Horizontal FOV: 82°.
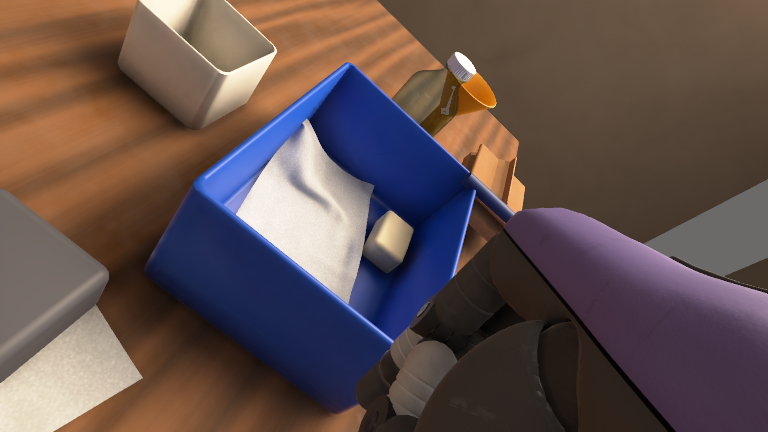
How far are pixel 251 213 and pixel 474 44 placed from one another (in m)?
2.20

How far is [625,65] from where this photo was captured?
86.03 inches

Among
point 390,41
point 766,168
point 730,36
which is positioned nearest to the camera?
point 390,41

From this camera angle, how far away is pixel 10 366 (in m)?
0.25

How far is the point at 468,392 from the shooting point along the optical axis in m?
0.08

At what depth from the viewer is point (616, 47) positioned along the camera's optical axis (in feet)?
7.08

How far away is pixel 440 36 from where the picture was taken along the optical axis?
239.2 cm

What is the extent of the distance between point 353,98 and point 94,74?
0.903ft

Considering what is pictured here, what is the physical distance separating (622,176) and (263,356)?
8.439 feet

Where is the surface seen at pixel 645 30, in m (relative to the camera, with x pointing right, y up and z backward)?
(1.238, 0.878, -2.082)

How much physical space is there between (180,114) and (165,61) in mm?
56

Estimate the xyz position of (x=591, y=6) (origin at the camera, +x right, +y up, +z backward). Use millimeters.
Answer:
(991, 1000, -2100)

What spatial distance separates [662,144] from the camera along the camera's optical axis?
232.4 centimetres

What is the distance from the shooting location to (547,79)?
233.5cm

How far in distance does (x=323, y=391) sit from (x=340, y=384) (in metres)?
0.03

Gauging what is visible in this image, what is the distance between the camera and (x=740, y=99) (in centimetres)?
210.7

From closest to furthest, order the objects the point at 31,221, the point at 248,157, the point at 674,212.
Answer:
the point at 31,221 < the point at 248,157 < the point at 674,212

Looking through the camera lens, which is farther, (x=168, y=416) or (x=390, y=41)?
(x=390, y=41)

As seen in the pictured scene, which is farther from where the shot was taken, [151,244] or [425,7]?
[425,7]

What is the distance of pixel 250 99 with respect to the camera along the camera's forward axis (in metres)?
0.58

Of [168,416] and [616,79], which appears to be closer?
[168,416]

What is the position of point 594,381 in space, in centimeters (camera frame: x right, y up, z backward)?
(3.1, -2.4, -6.5)

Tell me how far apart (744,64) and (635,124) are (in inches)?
19.46
